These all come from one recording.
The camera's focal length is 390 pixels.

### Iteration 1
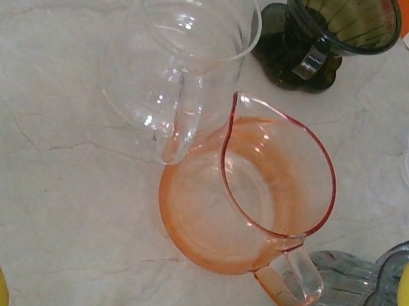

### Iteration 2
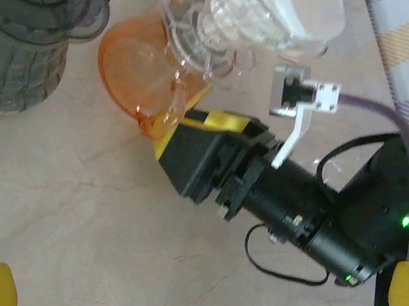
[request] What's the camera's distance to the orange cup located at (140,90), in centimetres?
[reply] 33.1 cm
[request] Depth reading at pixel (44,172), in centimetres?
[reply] 28.3 cm
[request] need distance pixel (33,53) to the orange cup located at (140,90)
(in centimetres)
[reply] 11.4 cm
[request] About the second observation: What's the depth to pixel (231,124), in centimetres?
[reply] 30.3 cm
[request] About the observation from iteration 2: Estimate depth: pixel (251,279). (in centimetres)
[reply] 39.3 cm
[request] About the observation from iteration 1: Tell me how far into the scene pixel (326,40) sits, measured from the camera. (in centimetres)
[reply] 28.4 cm
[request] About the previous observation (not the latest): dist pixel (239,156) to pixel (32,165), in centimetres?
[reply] 15.3 cm
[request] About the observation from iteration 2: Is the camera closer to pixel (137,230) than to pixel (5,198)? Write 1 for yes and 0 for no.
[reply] 0
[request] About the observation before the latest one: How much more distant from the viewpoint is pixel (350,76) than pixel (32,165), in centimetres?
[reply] 13.4 cm
